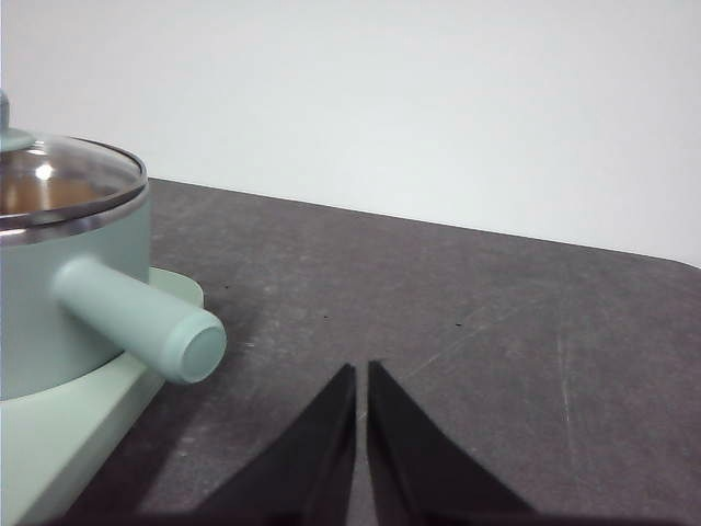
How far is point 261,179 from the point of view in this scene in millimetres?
739

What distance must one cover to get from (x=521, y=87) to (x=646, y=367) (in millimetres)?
387

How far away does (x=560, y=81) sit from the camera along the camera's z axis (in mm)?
644

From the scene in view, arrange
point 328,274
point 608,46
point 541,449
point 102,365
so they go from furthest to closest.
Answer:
point 608,46 → point 328,274 → point 541,449 → point 102,365

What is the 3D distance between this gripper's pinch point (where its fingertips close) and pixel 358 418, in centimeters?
22.8

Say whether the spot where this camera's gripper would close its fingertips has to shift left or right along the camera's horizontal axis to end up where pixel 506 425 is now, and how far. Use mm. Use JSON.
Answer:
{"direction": "right", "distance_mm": 103}

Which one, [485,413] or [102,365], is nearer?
[102,365]

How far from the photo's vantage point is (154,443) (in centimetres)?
29.5

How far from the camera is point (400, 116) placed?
2.238 feet

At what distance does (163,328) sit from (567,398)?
0.32 m

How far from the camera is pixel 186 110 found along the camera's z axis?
710mm

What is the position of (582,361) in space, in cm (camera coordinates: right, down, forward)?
(19.8, 8.9, 44.1)

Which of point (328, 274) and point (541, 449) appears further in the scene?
point (328, 274)

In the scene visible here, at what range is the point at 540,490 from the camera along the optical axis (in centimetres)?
30.1

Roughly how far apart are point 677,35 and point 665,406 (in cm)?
47.1

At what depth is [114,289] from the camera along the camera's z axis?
222 mm

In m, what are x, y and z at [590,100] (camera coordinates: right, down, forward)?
(0.303, -0.211, 0.649)

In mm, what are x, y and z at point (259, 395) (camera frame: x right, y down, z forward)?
(-70, 93, 345)

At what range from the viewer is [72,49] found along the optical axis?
2.272 ft

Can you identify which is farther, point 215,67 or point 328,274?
point 215,67

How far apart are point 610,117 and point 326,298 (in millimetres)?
462

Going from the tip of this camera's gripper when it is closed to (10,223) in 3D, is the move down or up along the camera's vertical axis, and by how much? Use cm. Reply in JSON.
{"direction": "up", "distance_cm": 4.6}

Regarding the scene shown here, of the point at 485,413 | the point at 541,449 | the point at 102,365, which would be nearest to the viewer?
the point at 102,365

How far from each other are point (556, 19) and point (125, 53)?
0.57 metres

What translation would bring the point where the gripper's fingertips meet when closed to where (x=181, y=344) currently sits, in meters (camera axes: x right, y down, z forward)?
(-0.071, 0.003, 0.072)

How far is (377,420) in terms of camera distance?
0.318ft

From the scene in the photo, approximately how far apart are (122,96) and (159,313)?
62.5 centimetres
